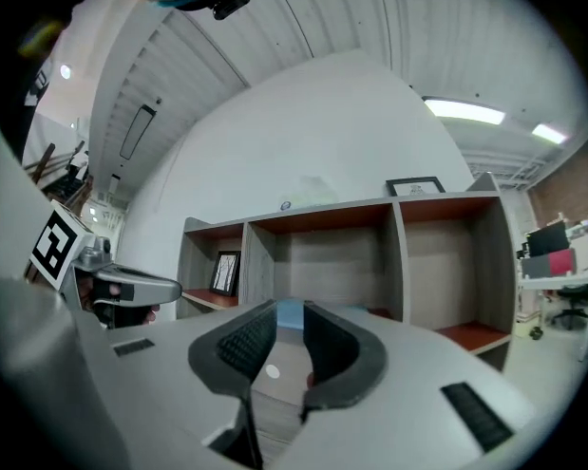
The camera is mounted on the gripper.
Which has the lower depth value, the spot at pixel column 336, row 312 or the spot at pixel column 331, row 116? Answer in a sentence.
That's the spot at pixel column 336, row 312.

Which has the lower depth value, the spot at pixel column 369, row 135 or the spot at pixel column 178, row 138? Answer in a sentence.
That's the spot at pixel column 369, row 135.

Which has the lower depth value, the spot at pixel column 227, row 301 or the spot at pixel column 346, row 159? Answer in a sentence.
That's the spot at pixel column 227, row 301.

How far away from the viewer does the spot at pixel column 224, row 177 sit? Tell me briefly.
Estimated at 0.638 m.

